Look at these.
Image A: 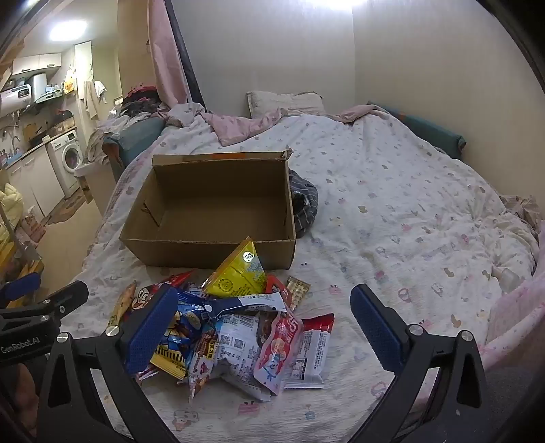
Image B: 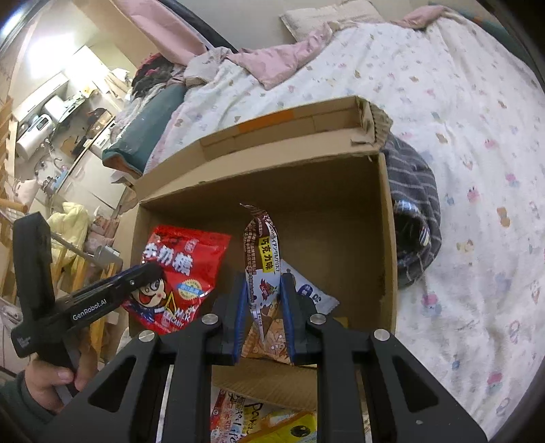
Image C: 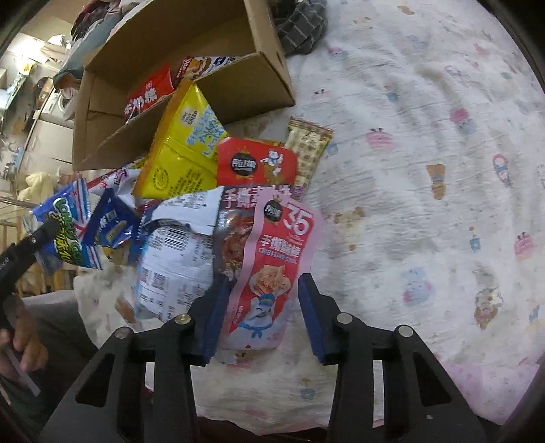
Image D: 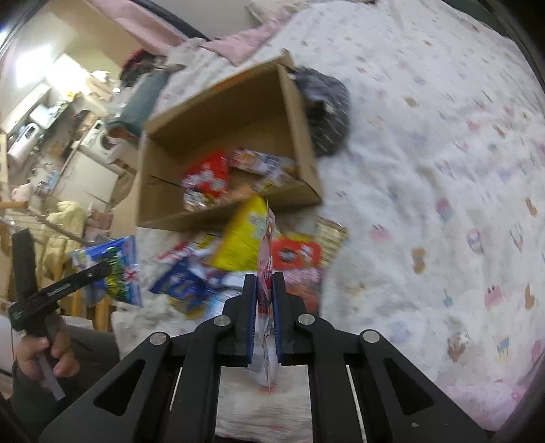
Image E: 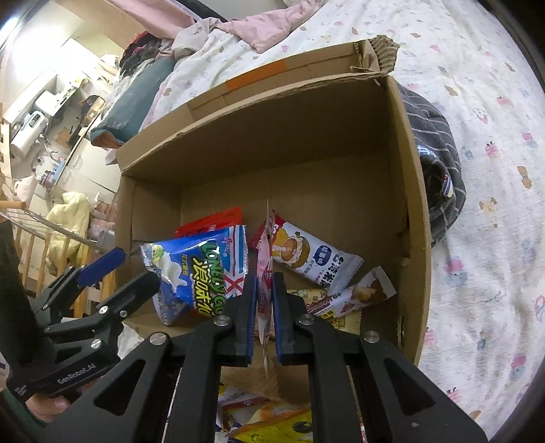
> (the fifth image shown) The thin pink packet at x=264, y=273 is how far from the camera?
118mm
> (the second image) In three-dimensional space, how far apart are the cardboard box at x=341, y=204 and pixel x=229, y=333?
186mm
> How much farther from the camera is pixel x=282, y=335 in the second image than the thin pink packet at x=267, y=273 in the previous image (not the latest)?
84mm
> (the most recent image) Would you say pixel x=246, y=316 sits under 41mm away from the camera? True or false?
false
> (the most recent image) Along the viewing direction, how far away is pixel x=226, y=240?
202mm
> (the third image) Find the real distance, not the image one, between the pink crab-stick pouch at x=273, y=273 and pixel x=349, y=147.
109mm
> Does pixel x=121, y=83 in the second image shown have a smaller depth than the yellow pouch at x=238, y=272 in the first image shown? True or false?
false
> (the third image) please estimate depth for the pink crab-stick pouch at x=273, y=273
129mm
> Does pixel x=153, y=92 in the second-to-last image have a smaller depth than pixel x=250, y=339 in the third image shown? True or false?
false
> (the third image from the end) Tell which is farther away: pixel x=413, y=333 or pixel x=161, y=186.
pixel x=161, y=186
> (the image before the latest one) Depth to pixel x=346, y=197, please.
251mm
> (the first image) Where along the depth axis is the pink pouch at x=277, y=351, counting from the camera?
210mm
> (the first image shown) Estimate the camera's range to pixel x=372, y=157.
696mm
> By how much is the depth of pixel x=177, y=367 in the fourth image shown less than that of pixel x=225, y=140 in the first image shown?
828mm
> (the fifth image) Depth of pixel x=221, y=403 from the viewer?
141mm
